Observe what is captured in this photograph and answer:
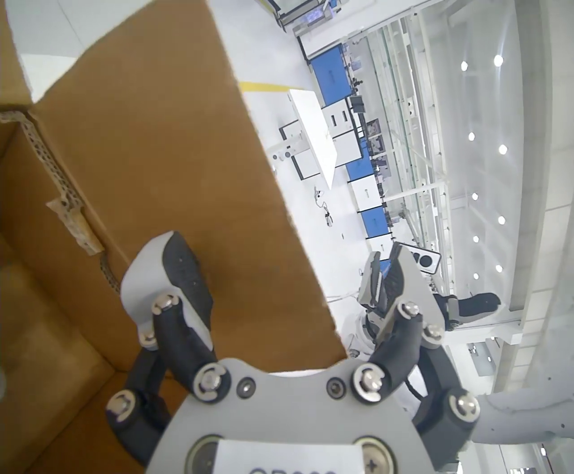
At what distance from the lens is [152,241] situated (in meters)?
0.096

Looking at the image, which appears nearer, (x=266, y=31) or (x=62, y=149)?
(x=62, y=149)

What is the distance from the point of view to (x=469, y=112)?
16.572 ft

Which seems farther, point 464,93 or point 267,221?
point 464,93

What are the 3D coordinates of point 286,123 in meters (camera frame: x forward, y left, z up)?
(3.018, 0.086, 1.615)

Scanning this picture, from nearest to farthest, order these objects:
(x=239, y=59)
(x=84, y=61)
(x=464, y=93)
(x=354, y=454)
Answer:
(x=354, y=454)
(x=84, y=61)
(x=239, y=59)
(x=464, y=93)

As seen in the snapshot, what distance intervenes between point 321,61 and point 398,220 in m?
4.575

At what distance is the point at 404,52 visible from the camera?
4976 millimetres

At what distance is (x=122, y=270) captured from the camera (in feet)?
0.468

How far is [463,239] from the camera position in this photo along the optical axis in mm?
6201

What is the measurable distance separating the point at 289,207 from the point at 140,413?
254.2cm

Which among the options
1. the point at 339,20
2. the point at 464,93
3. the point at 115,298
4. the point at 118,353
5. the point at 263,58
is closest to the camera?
the point at 115,298

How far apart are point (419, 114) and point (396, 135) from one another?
29.13 inches

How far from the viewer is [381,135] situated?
6.059m

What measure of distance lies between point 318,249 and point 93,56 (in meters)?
3.091

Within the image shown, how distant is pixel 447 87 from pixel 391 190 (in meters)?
2.881

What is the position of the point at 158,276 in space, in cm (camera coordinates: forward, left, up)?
(8.1, 5.2, -1.5)

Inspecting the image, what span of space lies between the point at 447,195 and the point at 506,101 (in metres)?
2.561

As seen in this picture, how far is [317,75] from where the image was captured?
200.28 inches

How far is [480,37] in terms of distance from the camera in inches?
151.11

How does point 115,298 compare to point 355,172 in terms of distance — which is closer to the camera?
point 115,298

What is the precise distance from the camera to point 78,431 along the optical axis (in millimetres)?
166

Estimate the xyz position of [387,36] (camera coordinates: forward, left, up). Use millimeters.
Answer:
(4879, -2295, 4895)
